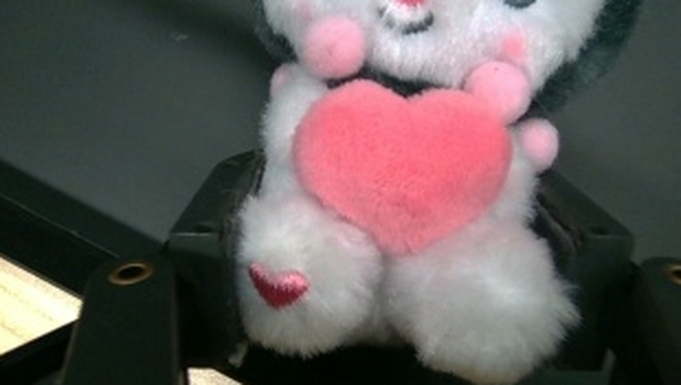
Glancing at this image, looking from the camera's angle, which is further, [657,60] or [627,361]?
[657,60]

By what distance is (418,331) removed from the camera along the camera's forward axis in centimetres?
6.8

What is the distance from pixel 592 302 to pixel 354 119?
0.046m

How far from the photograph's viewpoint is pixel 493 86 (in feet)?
0.226

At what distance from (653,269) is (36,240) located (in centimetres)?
12.0

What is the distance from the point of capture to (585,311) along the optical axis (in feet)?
0.244

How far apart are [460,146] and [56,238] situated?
0.099m

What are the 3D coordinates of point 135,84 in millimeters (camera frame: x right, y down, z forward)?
(-53, -28, 122)

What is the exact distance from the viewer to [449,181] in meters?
0.065

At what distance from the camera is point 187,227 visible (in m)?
0.072

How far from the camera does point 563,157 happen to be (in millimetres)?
118

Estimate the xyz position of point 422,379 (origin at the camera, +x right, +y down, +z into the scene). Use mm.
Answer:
(20, 44, 115)

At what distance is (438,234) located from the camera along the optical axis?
6.8 cm

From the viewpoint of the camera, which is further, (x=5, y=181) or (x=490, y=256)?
(x=5, y=181)

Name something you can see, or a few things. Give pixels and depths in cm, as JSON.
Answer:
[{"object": "plush toy", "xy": [414, 128], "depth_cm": 6.6}]

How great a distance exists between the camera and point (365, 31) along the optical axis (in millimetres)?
70
